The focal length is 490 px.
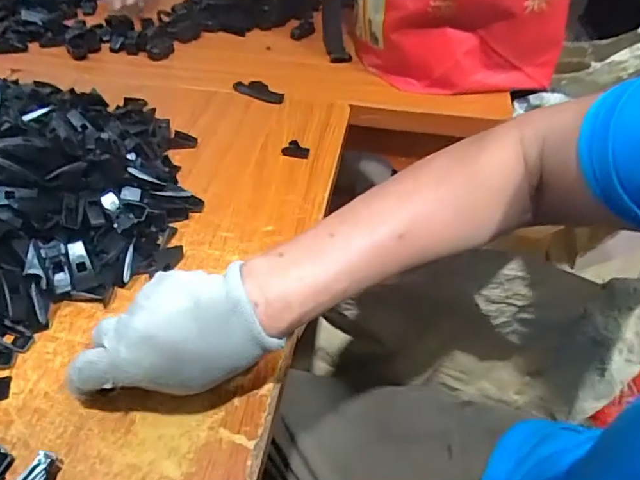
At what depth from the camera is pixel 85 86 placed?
662mm

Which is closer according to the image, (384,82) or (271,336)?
(271,336)

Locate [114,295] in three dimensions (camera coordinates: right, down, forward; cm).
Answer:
(-17.5, 4.7, 40.4)

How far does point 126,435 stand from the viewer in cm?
32.9

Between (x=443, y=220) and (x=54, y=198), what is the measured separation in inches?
12.71

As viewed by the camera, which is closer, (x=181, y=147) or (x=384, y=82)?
(x=181, y=147)

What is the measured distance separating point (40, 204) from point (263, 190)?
218 millimetres

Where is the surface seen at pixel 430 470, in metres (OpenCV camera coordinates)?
(0.091, 0.193, 0.432)

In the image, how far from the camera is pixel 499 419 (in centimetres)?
46.6

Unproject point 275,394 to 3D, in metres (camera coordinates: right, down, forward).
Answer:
(-0.033, 0.112, 0.359)

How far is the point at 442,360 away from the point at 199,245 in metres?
0.279

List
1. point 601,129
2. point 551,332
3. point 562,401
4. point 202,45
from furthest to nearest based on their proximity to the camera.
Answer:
point 202,45 > point 562,401 > point 551,332 > point 601,129

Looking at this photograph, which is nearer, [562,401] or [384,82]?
[562,401]

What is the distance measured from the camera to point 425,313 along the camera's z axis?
19.94 inches

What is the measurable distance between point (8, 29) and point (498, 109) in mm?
765

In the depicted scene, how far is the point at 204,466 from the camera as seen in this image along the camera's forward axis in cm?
32.0

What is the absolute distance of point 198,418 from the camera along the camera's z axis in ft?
1.119

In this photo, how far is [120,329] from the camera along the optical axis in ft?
1.025

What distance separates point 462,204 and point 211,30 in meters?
0.634

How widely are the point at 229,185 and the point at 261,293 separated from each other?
23.1 centimetres

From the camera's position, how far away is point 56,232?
1.298 ft

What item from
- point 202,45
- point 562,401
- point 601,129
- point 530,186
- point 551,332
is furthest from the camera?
point 202,45

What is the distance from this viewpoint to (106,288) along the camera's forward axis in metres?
0.400
